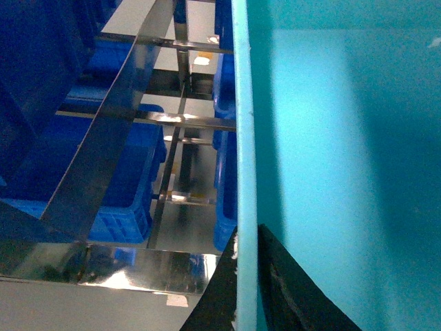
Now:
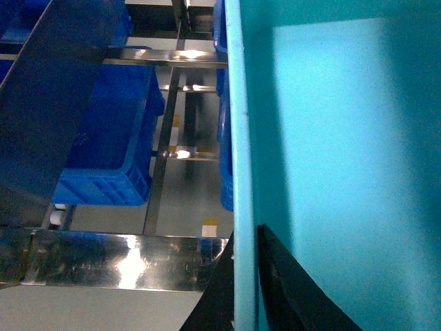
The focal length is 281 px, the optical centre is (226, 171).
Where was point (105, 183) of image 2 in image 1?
[113, 219]
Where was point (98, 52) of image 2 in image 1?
[130, 113]
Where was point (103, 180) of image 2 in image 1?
[112, 216]
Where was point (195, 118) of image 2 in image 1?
[190, 166]
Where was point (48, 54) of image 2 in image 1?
[104, 118]
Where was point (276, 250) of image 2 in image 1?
on the gripper
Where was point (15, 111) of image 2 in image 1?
[84, 157]
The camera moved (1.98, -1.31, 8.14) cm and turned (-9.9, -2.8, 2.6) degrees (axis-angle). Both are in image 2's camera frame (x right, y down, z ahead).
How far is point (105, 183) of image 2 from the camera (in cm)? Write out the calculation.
Same point in image 1: (113, 219)
Lens distortion: small
Corrected for the turn = (113, 219) rotated by (9.9, 2.8, -2.6) degrees = (131, 174)
Parallax in x = 131 - 105 = 26 px
Pixels from centre = 131 - 226 = -95 px
Depth = (focal length · move right - pixels from centre · move ahead) / parallax = (281 · 1.98 - (-95) · 8.14) / 26 = (556.38 - (-773.3)) / 26 = 1329.68 / 26 = 51.1 cm
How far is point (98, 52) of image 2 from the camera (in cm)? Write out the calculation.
Same point in image 1: (130, 113)
Lens distortion: small
Corrected for the turn = (130, 113) rotated by (9.9, 2.8, -2.6) degrees = (137, 66)
Parallax in x = 137 - 98 = 39 px
Pixels from centre = 137 - 226 = -89 px
Depth = (focal length · move right - pixels from centre · move ahead) / parallax = (281 · 1.98 - (-89) · 8.14) / 39 = (556.38 - (-724.46)) / 39 = 1280.84 / 39 = 32.8 cm
